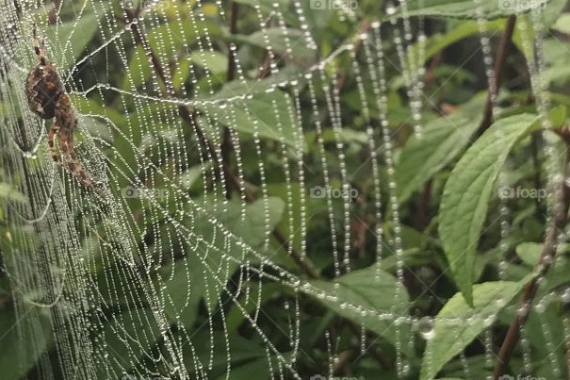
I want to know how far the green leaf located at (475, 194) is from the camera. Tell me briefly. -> Looking through the camera, the green leaf located at (475, 194) is about 22.1 inches away.
